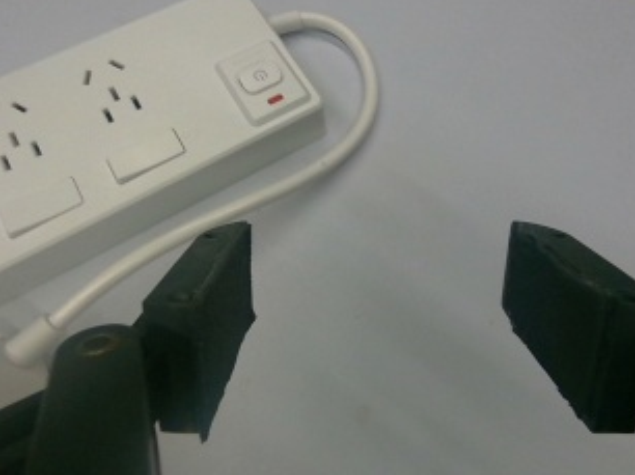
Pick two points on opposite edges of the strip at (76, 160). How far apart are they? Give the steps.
Real span ≈ 9.0 cm
Edges: (28, 67), (119, 242)
Span in pixels = √((119 − 28)² + (242 − 67)²) = 197 px
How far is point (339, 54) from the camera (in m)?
0.237
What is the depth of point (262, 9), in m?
0.246
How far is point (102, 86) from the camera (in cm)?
19.6
